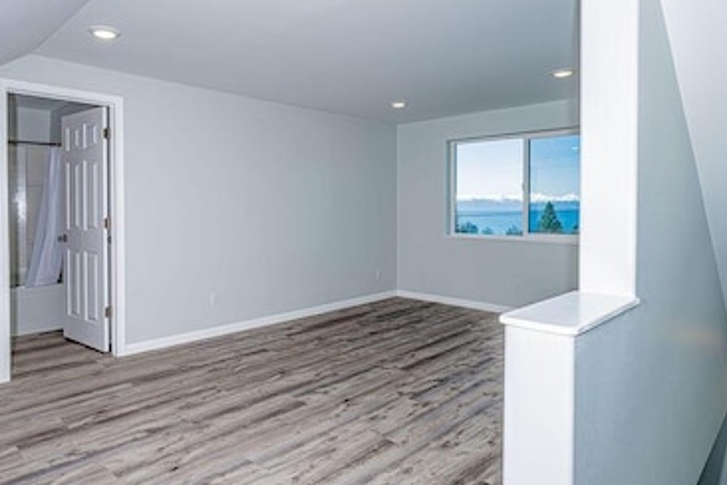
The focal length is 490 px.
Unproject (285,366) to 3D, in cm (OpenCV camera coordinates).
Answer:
(-65, 97, 380)

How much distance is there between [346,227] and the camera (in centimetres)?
597

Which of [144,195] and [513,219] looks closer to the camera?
[144,195]

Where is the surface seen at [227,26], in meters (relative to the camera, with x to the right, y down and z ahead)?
(-0.82, -1.28, 2.78)

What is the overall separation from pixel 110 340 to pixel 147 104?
2037 millimetres

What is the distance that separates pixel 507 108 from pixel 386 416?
154 inches

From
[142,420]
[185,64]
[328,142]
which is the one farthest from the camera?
[328,142]

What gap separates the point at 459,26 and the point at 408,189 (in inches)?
143

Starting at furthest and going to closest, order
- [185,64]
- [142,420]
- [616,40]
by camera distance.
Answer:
[185,64] > [142,420] > [616,40]

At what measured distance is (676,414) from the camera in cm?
228

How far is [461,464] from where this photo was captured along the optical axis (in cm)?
256

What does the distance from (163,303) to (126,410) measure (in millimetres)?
1407

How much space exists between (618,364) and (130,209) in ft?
11.6

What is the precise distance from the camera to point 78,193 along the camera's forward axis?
13.3ft

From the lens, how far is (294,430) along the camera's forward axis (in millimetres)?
2751

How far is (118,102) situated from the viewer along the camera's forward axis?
3.70 meters

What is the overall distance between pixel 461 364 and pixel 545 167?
269 cm

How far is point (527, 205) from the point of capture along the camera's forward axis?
578 cm

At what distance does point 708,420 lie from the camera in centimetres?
296

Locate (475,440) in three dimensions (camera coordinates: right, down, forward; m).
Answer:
(0.58, 1.07, 2.82)

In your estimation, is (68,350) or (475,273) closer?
(68,350)

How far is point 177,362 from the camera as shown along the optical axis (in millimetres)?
3747

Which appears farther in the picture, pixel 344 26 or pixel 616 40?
pixel 344 26
